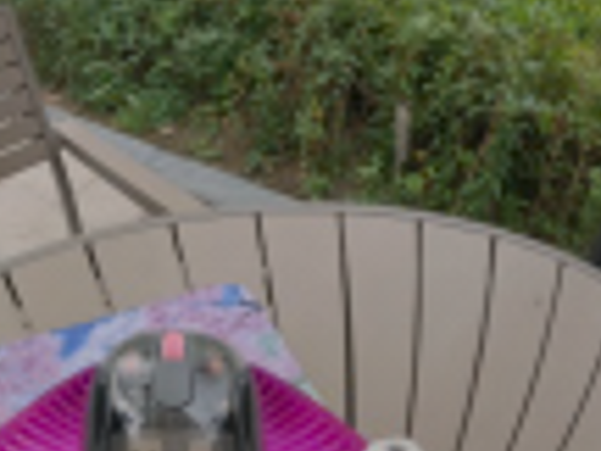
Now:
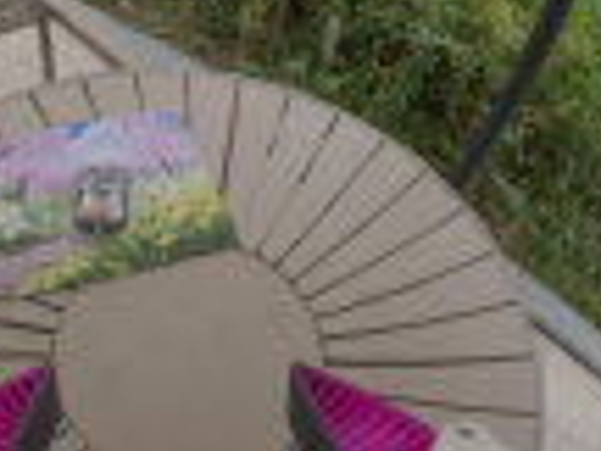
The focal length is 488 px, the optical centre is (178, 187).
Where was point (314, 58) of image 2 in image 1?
[386, 158]
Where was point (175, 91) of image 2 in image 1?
[244, 245]
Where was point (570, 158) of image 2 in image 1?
out of view
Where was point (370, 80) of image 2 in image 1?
[453, 171]
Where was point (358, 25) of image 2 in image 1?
[431, 107]
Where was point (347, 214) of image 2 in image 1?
[550, 406]
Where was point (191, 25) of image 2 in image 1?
[242, 142]
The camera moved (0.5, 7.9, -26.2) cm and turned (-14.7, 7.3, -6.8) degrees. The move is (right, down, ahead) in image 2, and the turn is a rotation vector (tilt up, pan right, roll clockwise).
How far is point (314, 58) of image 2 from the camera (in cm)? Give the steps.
Same point in image 1: (386, 158)
Lens distortion: too large to triangulate
Depth by eye ≈ 184.7 cm
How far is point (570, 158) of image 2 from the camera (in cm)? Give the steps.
Same point in image 1: out of view, so can't triangulate
Depth by eye ≈ 133.5 cm
